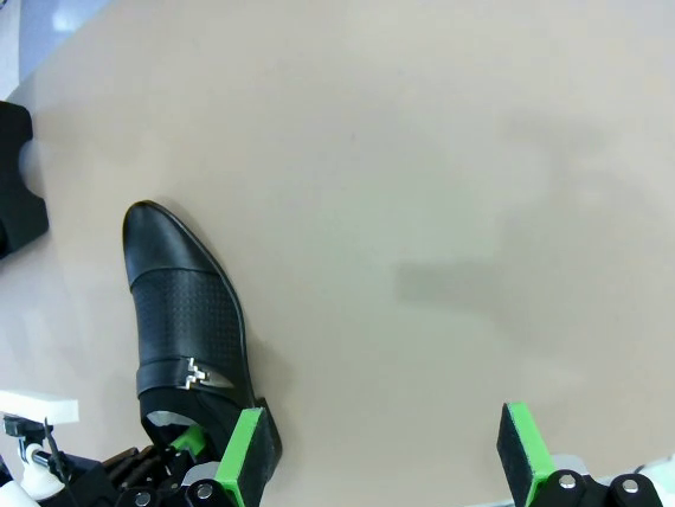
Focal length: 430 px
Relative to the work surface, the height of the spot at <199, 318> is 4.6 centimeters.
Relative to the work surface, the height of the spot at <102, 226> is 0.0 centimeters.
